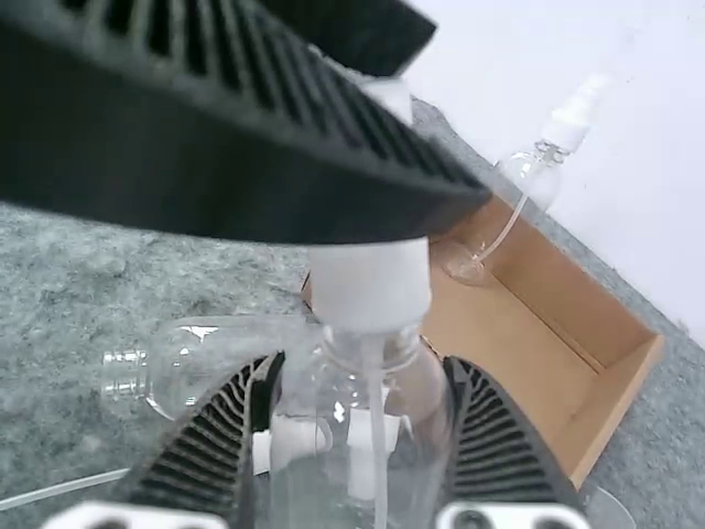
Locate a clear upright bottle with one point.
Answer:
[355, 435]

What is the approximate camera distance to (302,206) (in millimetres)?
47

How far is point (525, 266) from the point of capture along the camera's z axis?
341mm

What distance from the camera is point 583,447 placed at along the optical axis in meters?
0.221

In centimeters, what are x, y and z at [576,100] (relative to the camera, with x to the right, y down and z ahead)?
(11.6, -8.9, 27.0)

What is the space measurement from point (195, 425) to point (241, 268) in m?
0.180

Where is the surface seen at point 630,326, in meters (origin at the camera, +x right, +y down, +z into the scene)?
(0.165, 0.038, 0.308)

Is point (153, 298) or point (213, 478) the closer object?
point (213, 478)

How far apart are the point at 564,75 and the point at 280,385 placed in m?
0.421

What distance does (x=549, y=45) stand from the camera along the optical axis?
0.439m

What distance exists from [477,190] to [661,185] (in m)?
0.417

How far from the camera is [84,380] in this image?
198 millimetres

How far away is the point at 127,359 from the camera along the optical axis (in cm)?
21.0

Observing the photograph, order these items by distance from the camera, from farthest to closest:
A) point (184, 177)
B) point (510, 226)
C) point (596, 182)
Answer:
point (596, 182) → point (510, 226) → point (184, 177)

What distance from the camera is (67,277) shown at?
0.225 m

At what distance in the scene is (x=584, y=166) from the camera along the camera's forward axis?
0.447 m

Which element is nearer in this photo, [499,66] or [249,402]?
[249,402]

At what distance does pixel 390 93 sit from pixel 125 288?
18.8 centimetres
